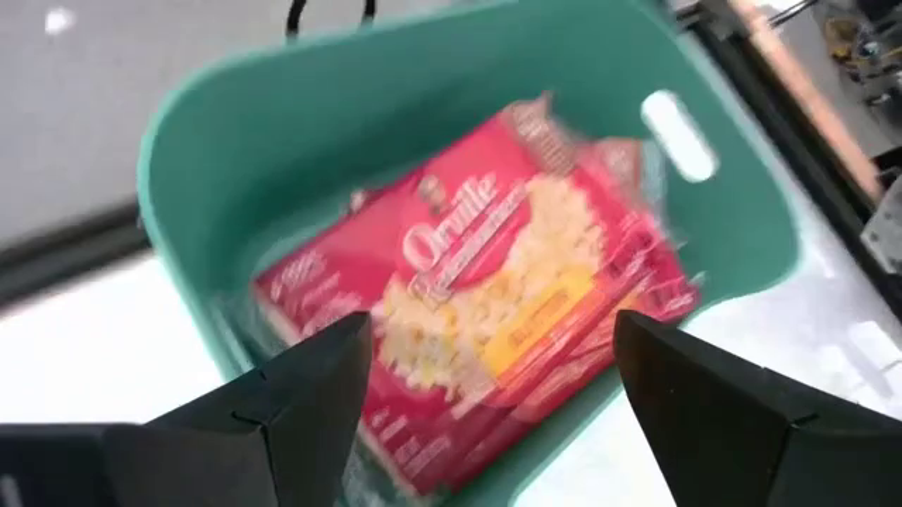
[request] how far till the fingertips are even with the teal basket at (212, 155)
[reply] 6.1 cm forward.
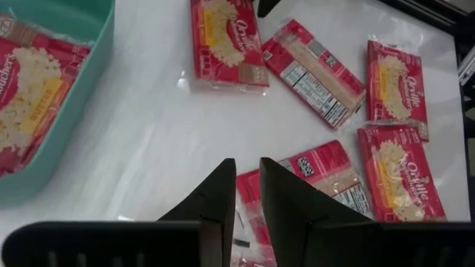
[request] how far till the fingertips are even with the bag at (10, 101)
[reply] 14.9 cm forward.
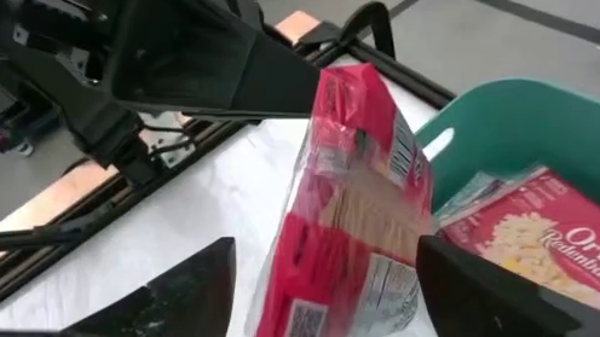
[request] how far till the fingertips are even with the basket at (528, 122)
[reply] 24.8 cm forward.
